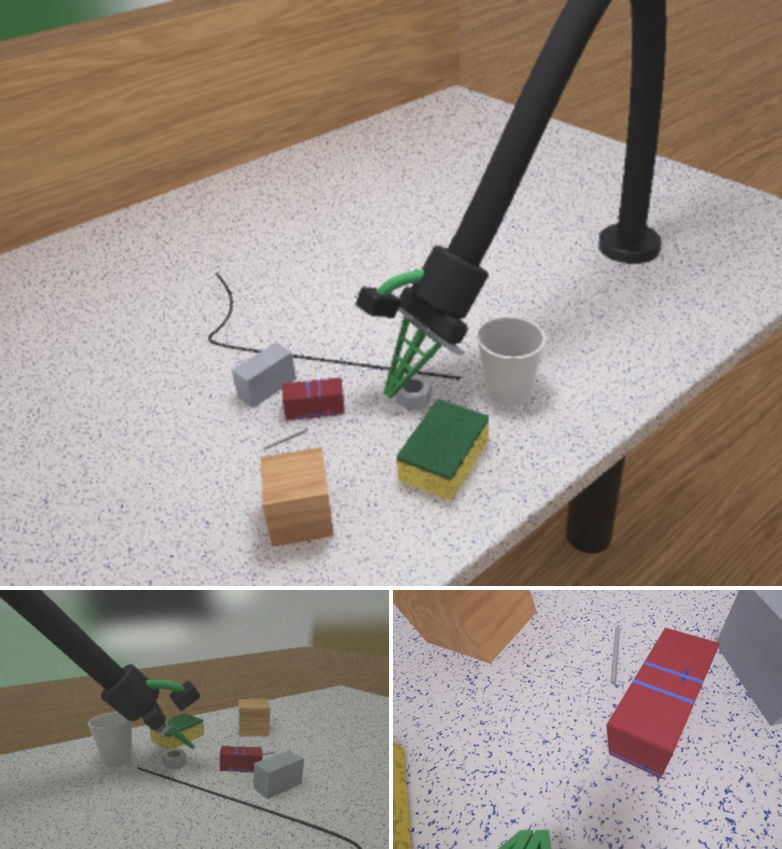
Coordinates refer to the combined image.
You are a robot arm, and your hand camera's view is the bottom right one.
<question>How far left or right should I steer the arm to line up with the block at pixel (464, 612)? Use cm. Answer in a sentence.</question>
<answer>The arm's lateral step to align the jaws with the block at pixel (464, 612) is 5.7 cm left.</answer>
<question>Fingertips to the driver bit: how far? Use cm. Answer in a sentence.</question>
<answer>Measured at the fingertips, my distance to the driver bit is 12.2 cm.</answer>
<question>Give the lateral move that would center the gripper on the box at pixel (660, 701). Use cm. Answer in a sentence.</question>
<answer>The lateral shift required before the jaws line up with the box at pixel (660, 701) is 5.0 cm right.</answer>
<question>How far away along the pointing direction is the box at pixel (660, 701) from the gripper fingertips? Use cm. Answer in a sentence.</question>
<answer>Measured along the approach axis, the fingertips are short of the box at pixel (660, 701) by 2.7 cm.</answer>
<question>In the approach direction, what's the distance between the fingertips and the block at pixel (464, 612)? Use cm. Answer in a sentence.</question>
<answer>The forward distance from the fingertips along the gripper's pointing direction to the block at pixel (464, 612) is 6.8 cm.</answer>
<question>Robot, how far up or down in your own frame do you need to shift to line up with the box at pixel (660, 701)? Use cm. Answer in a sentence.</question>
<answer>In the wrist camera image, the vertical offset of the box at pixel (660, 701) from the gripper's pointing line is 4.8 cm up.</answer>
